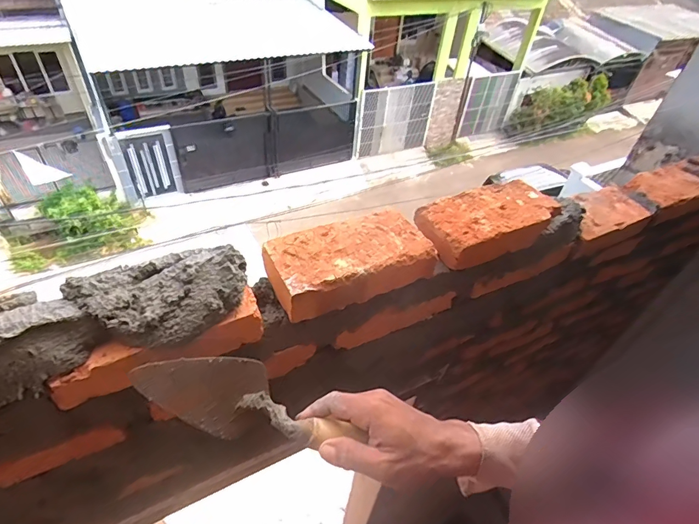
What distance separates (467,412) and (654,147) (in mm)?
925

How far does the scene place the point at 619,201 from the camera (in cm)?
76.9

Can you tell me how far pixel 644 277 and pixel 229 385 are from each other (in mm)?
1107

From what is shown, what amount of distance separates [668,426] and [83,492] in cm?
170.0

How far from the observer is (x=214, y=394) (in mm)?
366

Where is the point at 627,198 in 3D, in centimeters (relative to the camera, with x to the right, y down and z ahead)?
(53.8, -12.3, 78.3)

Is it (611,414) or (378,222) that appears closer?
(378,222)

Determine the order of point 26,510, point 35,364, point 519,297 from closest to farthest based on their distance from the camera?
point 35,364, point 26,510, point 519,297

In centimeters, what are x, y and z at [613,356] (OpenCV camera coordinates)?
(83.7, 29.9, 128.3)

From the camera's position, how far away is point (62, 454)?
0.406 meters

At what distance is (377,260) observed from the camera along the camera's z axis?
0.478 m

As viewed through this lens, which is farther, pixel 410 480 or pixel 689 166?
pixel 689 166

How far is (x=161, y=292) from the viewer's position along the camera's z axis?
378 millimetres

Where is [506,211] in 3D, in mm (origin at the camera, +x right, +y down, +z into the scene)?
(225, -73, 581)

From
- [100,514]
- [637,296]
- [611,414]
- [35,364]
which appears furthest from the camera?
[611,414]

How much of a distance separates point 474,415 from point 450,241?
69.9cm

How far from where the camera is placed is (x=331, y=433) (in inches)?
14.52

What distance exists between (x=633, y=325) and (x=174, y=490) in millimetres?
1274

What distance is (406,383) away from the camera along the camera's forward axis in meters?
0.733

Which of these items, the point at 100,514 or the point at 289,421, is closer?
the point at 289,421

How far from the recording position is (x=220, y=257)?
40.7 centimetres

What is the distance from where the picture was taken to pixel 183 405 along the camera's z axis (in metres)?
0.352

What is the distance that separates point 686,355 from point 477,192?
44.97 inches
